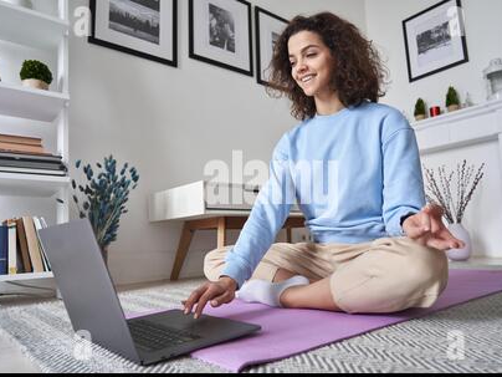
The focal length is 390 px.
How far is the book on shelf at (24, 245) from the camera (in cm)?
137.8
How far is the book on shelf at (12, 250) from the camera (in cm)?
134.6
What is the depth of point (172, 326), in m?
0.617
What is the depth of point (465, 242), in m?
2.305
